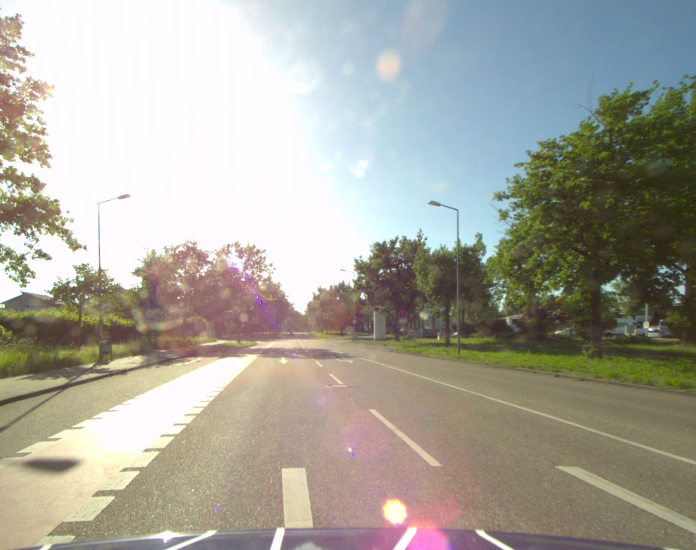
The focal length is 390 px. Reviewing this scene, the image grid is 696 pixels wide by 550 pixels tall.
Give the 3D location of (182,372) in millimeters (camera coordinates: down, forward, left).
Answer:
(4008, 14970, 6997)

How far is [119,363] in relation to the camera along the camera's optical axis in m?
17.7

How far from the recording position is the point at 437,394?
10.1 meters

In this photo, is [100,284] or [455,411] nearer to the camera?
[455,411]

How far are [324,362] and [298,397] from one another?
9.95 m

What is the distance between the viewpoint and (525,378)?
14578mm

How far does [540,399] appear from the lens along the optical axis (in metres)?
10.1

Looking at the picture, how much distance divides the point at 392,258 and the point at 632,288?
25.1 meters

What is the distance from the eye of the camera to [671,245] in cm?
1389

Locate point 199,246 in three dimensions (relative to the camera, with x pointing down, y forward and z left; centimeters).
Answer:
(-341, 4400, 1763)

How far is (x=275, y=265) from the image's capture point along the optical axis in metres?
39.6

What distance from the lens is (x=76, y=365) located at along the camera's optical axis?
50.9 feet

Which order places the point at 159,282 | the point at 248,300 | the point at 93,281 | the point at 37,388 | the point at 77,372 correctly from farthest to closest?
1. the point at 248,300
2. the point at 159,282
3. the point at 93,281
4. the point at 77,372
5. the point at 37,388

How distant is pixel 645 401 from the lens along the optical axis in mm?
10411

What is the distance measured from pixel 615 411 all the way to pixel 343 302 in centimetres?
6618

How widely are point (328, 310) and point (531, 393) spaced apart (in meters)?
65.1

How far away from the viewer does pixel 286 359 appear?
812 inches

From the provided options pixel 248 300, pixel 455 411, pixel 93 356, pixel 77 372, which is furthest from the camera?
pixel 248 300

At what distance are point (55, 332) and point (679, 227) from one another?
2961cm

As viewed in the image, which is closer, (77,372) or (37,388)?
(37,388)

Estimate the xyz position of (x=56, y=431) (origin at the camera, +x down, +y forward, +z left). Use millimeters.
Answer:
(2737, 5864, 5244)

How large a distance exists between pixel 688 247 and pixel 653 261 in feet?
5.73

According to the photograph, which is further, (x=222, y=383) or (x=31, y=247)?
(x=31, y=247)
